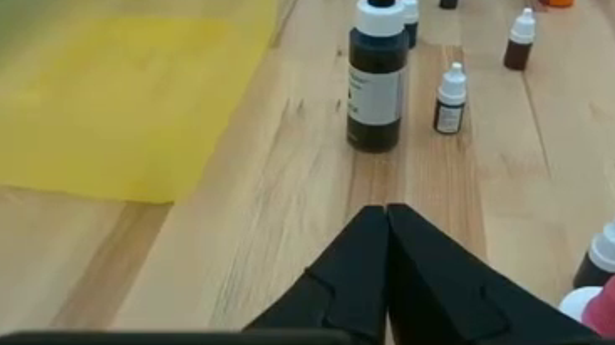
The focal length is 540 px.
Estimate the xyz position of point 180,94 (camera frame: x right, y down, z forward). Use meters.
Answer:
(-0.093, -0.058, 0.404)

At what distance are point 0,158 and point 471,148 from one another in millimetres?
282

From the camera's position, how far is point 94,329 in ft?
0.85

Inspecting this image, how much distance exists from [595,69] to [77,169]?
38.6cm

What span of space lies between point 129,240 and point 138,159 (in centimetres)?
4.3

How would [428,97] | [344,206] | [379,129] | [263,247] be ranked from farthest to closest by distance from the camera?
[428,97] > [379,129] > [344,206] > [263,247]

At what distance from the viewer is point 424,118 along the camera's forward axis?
0.38 m

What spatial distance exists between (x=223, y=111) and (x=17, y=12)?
7.53 inches

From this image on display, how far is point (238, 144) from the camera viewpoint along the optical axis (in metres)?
0.36

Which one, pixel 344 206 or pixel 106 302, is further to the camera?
pixel 344 206

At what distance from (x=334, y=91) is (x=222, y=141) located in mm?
95

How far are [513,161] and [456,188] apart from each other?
0.05 m

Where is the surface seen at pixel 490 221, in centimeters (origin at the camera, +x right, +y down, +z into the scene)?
(10.2, 2.7, 29.9)

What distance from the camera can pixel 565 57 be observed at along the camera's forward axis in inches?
17.13

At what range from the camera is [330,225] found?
302 millimetres

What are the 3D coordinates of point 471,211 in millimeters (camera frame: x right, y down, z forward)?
(93, 22, 305)

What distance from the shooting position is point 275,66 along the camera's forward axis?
1.417 ft

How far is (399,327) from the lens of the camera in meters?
0.09

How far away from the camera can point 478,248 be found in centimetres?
28.5

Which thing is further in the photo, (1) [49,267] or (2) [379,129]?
(2) [379,129]

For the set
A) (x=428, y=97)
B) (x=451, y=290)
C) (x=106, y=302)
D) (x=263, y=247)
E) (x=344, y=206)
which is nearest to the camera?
(x=451, y=290)

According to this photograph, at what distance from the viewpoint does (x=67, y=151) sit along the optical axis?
301 millimetres

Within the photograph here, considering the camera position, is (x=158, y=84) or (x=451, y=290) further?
(x=158, y=84)
